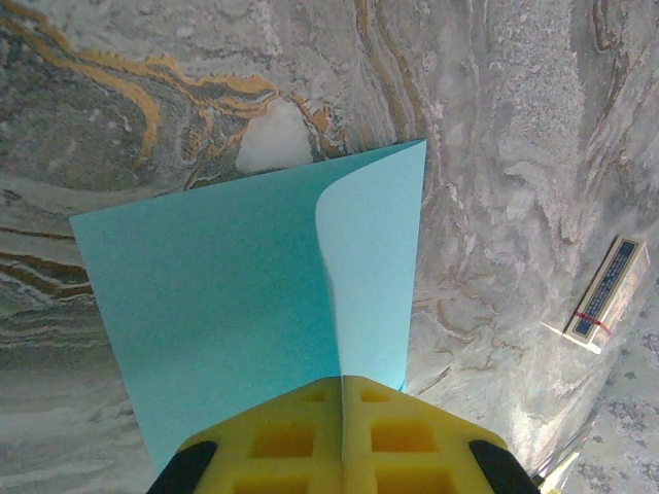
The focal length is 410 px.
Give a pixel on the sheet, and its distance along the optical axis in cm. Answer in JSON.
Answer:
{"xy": [226, 298], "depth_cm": 9.8}

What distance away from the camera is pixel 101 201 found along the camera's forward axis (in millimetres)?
75

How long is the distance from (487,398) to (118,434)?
226 mm

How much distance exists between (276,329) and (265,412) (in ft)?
0.127

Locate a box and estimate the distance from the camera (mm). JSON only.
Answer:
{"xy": [608, 301], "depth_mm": 299}

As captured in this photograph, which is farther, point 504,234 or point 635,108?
point 635,108

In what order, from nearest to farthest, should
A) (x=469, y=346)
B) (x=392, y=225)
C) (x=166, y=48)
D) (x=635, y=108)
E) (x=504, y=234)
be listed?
(x=166, y=48), (x=392, y=225), (x=504, y=234), (x=469, y=346), (x=635, y=108)

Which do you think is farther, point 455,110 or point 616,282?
point 616,282

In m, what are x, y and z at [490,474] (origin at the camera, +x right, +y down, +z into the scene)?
(0.021, 0.031, 0.055)

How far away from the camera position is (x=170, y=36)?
0.237 feet

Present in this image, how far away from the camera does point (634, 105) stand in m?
0.232

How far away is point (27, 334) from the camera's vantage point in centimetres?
7.5

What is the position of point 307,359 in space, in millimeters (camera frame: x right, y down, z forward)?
(-8, 34, 123)

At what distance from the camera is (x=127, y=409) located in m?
0.095

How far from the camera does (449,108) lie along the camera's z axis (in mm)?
129

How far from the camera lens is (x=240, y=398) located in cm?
11.2

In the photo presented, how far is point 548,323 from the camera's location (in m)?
0.281

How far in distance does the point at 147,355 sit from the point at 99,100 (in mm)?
55
